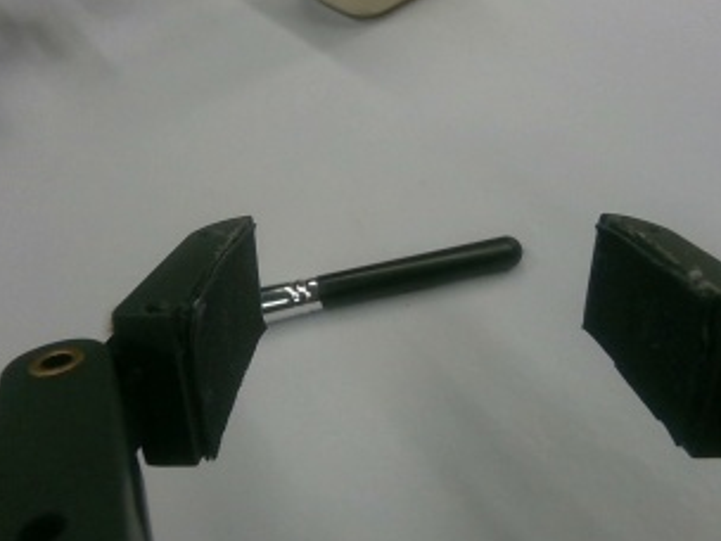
Input: What's the camera's distance to the brush handle @ (409, 274) in centimeters? Format: JSON
Output: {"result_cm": 18.4}
Input: Which of the spot at (264, 217) and the spot at (243, 62) is at the greater distance from the camera? Format: JSON
Output: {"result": "spot at (243, 62)"}
Input: between the spot at (152, 471) and the spot at (579, 48) which is further from camera
Format: JSON
Output: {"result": "spot at (579, 48)"}
Input: farther from camera: the spot at (394, 169) or the spot at (480, 321)? Format: JSON
Output: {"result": "spot at (394, 169)"}
Input: Roughly how far is the spot at (579, 48) from the brush handle @ (409, 274) in the actual scene in centimeters? Format: JSON
Output: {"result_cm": 16.2}
